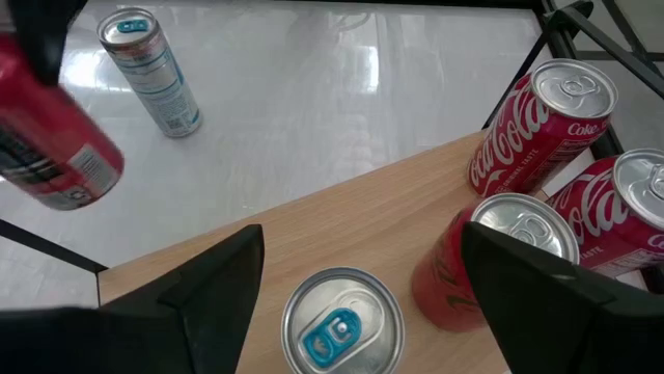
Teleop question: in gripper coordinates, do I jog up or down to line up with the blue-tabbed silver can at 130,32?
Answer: Shift up.
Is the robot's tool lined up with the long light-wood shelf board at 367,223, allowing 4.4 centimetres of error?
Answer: no
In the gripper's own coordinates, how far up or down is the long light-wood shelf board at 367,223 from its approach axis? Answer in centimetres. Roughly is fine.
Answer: Move the gripper 8 centimetres down.
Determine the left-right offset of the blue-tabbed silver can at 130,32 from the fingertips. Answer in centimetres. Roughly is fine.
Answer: Should be 19 centimetres to the left.
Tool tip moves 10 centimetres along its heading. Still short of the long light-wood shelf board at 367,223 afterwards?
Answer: yes
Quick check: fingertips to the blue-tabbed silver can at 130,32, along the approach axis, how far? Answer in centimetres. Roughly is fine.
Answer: Roughly 23 centimetres.
